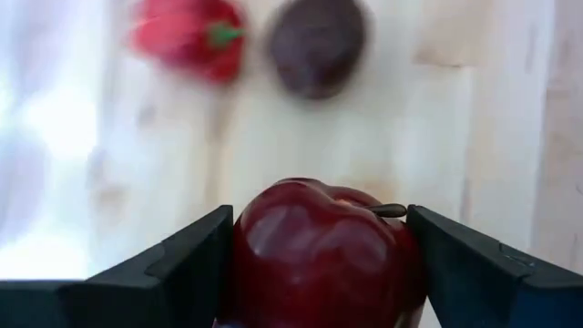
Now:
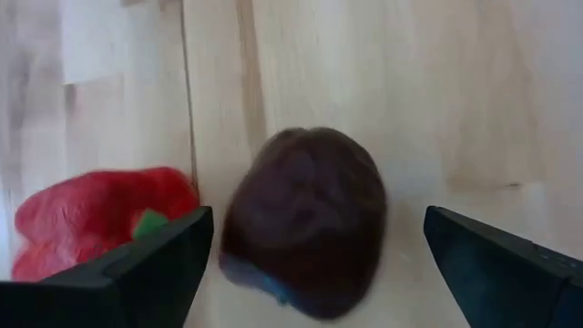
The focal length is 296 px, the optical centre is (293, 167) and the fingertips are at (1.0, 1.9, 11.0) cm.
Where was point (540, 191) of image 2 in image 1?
[471, 73]
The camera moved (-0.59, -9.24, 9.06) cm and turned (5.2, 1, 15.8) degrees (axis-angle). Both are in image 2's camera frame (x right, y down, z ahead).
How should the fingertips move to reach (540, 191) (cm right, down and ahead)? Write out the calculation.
In image 1: (471, 73)
Lens distortion: small
Without the rotation = (471, 73) rotated by (-5.2, -1, -15.8) degrees = (431, 60)
Disparity in y = 60 - 191 = -131 px
Pixels from centre = 60 - 167 = -107 px
Depth = (focal length · move down - pixels from centre · move ahead) / disparity = (296 · (-9.24) - (-107) · 9.06) / (-131) = (-2735.04 - (-969.42)) / (-131) = -1765.62 / (-131) = 13.5 cm
Right of the camera = (x - centre x) · depth / focal length = (540 - 293) · 13.5 / 296 = 11.3 cm
Down from the camera = (y - centre y) · depth / focal length = (191 - 167) · 13.5 / 296 = 1.1 cm
From the fingertips = (right, down, depth) - fingertips = (11.3, 1.1, 13.5) - (1.0, 1.9, 11.0) = (10.3, -0.8, 2.5) cm
Would closing now pinch that exact spot? no
